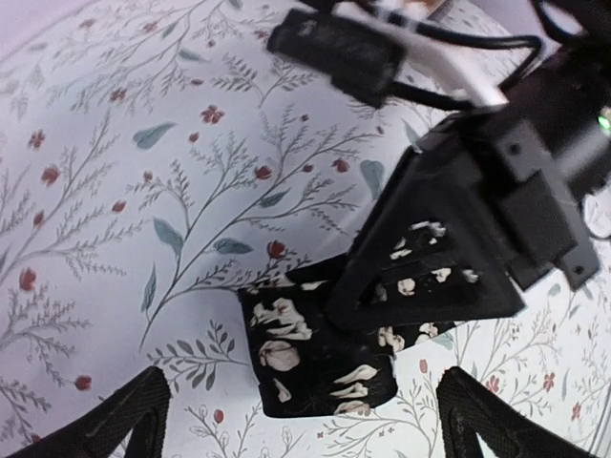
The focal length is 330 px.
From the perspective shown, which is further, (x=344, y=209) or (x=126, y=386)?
(x=344, y=209)

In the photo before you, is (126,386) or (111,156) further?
(111,156)

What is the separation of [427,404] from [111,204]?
0.789ft

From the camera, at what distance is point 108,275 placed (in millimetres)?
169

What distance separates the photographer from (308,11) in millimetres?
107

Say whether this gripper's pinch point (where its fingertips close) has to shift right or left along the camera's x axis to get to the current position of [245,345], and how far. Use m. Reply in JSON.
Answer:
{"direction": "left", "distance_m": 0.032}

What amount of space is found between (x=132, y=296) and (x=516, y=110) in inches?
7.77

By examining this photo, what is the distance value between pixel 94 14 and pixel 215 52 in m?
0.157

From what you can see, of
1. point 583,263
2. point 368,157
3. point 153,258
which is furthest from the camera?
point 368,157

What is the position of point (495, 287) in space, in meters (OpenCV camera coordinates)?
(0.065, 0.022, 0.096)

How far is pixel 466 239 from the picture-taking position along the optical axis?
9.5 centimetres

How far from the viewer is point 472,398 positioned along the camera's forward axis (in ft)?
0.234

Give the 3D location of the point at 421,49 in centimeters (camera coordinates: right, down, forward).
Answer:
(4.2, -6.3, 10.0)

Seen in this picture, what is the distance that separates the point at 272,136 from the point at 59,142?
161 mm

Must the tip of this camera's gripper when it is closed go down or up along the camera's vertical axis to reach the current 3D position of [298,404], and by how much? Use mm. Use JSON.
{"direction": "down", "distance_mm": 30}

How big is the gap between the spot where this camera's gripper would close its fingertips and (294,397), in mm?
48

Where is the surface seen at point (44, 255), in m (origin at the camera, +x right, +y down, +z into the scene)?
(-0.164, 0.020, 0.162)

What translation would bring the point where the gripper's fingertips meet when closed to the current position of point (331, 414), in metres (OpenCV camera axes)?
(0.013, 0.035, 0.038)

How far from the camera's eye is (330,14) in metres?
0.102

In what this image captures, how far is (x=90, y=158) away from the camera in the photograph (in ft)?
0.623

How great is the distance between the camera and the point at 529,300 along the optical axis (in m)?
0.224

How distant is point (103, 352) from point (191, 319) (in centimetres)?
5.8

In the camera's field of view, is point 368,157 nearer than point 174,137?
No

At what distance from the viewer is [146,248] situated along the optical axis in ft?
0.588

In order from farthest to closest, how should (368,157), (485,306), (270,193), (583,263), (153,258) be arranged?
(368,157) > (270,193) > (153,258) > (485,306) > (583,263)

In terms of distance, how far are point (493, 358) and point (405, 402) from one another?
8.0cm

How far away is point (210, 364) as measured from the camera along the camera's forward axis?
6.48 inches
